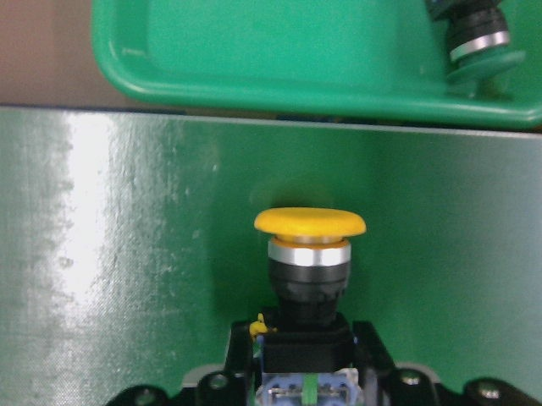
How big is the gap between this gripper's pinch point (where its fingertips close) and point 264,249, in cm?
4.2

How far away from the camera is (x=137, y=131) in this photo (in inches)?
5.96

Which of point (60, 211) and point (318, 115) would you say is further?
point (318, 115)

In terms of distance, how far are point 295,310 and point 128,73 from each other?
0.14 metres

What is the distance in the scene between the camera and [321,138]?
0.16 metres

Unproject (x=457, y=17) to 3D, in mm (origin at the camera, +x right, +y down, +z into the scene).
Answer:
(99, -99, 210)

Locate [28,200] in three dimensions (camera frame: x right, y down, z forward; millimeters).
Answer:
(-93, -1, 149)

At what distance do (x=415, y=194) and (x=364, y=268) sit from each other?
3.8cm

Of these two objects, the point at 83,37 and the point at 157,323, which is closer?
the point at 157,323

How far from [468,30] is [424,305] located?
0.14 meters

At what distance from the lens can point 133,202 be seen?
153 mm

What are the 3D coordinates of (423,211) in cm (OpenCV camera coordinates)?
(6.4, 0.3, 16.6)

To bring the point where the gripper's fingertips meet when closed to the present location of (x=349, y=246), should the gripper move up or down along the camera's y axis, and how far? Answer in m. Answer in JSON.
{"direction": "up", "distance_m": 0.042}

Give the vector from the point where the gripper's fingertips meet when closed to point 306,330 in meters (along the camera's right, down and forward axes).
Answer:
(0.000, -0.014, -0.026)

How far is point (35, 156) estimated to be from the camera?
0.486 feet

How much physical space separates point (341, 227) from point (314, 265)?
1.6cm

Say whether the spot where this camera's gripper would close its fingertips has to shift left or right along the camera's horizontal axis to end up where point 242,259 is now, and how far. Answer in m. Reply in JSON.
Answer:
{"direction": "left", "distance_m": 0.024}

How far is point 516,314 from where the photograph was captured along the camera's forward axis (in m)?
0.17

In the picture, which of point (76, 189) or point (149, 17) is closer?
point (76, 189)

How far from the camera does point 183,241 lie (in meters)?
0.16

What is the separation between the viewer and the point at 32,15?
20.7 centimetres

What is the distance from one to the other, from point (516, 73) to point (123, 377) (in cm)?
26.0

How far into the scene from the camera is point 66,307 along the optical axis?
0.15m

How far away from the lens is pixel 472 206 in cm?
16.8

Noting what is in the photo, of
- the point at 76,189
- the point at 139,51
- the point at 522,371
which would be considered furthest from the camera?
the point at 139,51

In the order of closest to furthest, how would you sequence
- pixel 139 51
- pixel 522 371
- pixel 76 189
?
1. pixel 76 189
2. pixel 522 371
3. pixel 139 51

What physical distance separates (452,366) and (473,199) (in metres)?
0.07
